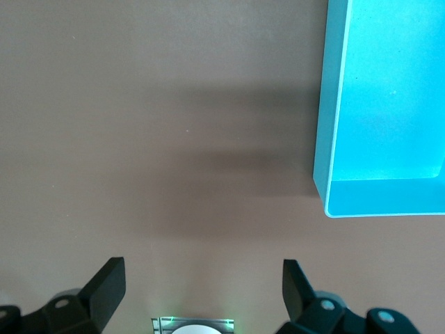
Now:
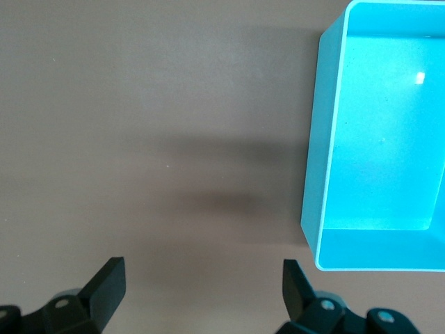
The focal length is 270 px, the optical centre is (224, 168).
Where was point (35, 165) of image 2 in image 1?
[70, 137]
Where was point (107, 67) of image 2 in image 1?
[123, 40]
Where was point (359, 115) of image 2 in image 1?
[370, 69]
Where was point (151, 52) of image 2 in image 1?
[163, 21]
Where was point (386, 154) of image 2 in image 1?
[397, 107]
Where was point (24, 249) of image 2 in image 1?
[71, 209]
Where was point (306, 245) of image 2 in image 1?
[317, 196]
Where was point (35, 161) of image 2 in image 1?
[69, 133]
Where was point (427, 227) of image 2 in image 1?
[436, 175]
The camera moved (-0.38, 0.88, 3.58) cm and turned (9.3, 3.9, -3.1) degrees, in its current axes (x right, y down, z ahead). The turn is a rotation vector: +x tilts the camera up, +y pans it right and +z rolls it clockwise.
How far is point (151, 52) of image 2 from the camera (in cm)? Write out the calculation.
In image 1: (163, 21)
Lens distortion: small
Corrected for the turn = (163, 21) rotated by (-9.3, -3.9, 3.1) degrees = (155, 68)
Disparity in y = 68 - 52 = 16 px
Pixels from centre = 68 - 168 = -100 px
Depth = (focal length · move down - pixels from centre · move ahead) / disparity = (270 · 0.88 - (-100) · 3.58) / 16 = (237.6 - (-358)) / 16 = 595.6 / 16 = 37.2 cm
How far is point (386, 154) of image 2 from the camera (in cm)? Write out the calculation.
In image 1: (397, 107)
Lens distortion: small
Corrected for the turn = (397, 107) rotated by (-9.3, -3.9, 3.1) degrees = (371, 162)
Disparity in x = 371 - 386 = -15 px
Pixels from centre = 371 - 224 = 147 px
Depth = (focal length · move right - pixels from centre · move ahead) / disparity = (270 · (-0.38) - 147 · 3.58) / (-15) = (-102.6 - 526.26) / (-15) = -628.86 / (-15) = 41.9 cm
